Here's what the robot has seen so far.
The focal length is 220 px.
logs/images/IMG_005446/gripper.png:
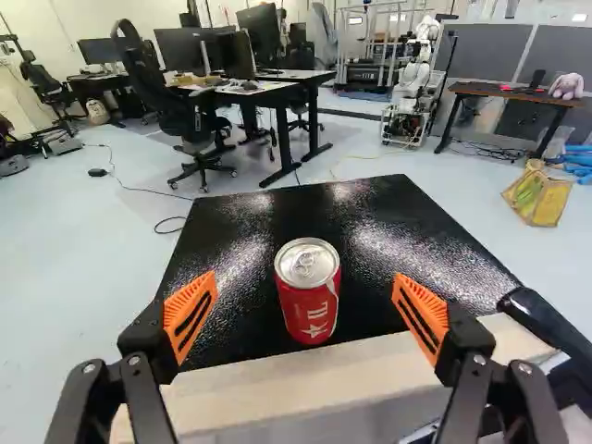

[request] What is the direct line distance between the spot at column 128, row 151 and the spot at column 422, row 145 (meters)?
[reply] About 3.84 m, straight-line.
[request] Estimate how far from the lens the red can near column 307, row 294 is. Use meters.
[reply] Somewhere near 0.18 m.
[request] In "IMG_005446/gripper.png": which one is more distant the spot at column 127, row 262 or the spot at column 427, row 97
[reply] It would be the spot at column 427, row 97.
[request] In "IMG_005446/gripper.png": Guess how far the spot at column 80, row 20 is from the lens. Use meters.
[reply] Roughly 3.56 m.
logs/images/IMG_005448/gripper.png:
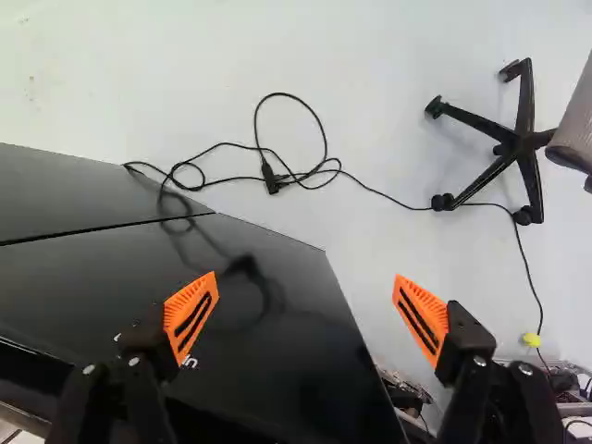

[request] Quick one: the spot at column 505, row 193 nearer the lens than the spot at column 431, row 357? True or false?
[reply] False.
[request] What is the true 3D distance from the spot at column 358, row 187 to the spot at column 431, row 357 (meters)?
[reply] 0.85 m or so.
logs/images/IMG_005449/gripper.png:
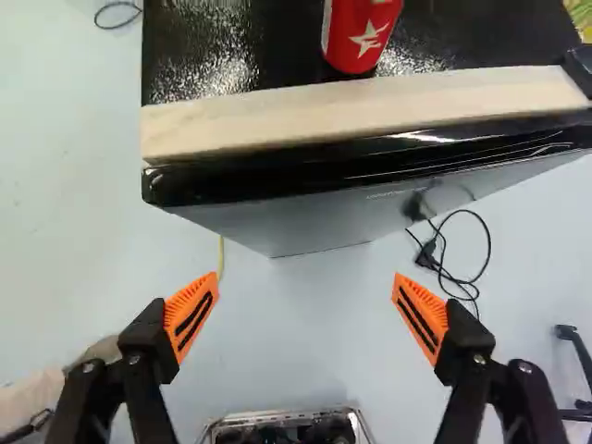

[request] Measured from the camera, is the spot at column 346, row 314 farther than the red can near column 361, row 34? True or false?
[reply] True.
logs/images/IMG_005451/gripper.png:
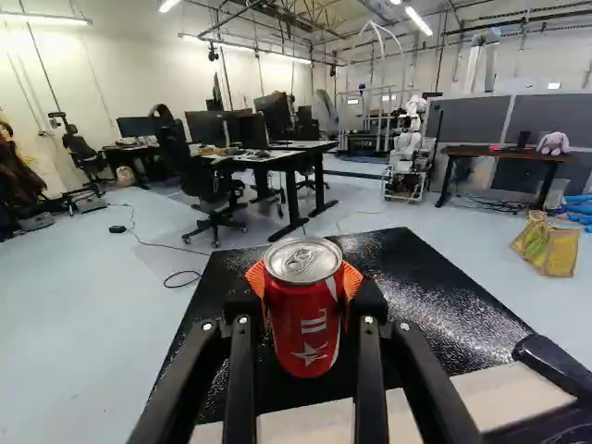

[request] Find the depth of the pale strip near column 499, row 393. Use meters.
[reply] Around 0.22 m.
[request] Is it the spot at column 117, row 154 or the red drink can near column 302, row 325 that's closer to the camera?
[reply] The nearer one is the red drink can near column 302, row 325.
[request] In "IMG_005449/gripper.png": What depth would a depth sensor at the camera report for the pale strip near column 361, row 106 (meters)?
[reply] It's about 0.20 m away.
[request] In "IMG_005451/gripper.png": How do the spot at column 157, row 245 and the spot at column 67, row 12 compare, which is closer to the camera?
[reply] The spot at column 157, row 245 is the nearer one.
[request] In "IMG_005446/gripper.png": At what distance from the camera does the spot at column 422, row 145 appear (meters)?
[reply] Roughly 2.75 m from the viewpoint.
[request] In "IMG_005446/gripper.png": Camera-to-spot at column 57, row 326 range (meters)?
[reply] That's 1.07 m.
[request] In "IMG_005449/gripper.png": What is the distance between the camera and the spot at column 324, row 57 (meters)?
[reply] That's 0.21 m.
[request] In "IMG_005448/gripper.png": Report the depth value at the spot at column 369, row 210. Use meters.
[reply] Approximately 0.93 m.
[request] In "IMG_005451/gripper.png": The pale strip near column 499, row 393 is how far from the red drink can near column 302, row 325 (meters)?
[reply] Roughly 0.23 m.
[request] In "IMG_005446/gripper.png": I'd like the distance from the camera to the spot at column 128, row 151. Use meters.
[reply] I'd say 2.93 m.
